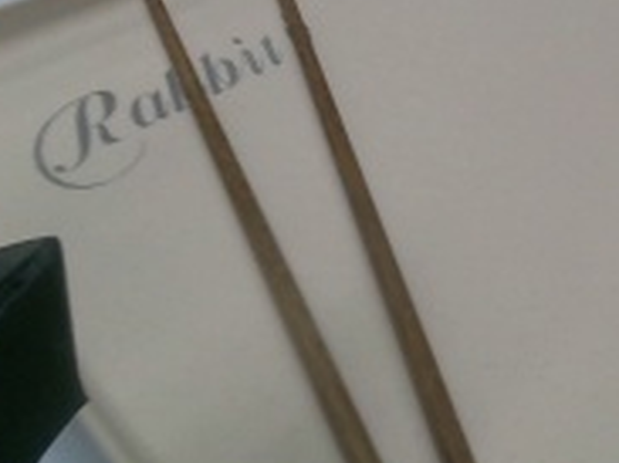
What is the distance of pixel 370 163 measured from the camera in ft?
0.704

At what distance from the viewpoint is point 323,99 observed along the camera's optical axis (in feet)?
0.740

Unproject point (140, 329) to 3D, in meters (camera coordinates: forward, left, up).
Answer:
(0.175, 0.040, -0.023)

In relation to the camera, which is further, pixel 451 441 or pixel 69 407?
pixel 451 441

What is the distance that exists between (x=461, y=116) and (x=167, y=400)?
5.03 inches

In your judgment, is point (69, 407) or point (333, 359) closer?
point (69, 407)

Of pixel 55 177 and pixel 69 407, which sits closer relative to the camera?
pixel 69 407

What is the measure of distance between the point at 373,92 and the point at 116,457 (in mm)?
135

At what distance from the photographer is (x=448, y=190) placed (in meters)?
0.213

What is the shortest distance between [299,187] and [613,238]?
93 millimetres

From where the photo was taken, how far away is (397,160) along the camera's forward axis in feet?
0.711

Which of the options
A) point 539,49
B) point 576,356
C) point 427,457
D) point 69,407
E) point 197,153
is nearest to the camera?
point 69,407

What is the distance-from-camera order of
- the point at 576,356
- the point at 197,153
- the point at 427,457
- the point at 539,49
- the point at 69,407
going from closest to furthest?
the point at 69,407 → the point at 427,457 → the point at 576,356 → the point at 197,153 → the point at 539,49

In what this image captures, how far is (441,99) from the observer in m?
0.235

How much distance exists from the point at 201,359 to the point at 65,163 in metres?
0.069

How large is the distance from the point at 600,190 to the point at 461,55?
0.218 ft

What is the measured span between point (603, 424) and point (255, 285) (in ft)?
0.302

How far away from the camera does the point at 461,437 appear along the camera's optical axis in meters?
0.169

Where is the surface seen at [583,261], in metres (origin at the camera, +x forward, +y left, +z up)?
(0.204, -0.077, -0.008)

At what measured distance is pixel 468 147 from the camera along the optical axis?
0.224m

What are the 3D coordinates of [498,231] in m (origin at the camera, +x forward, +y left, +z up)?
(0.207, -0.054, 0.000)

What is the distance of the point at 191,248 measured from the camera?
19.0 centimetres

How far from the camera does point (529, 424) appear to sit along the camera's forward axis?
0.570ft
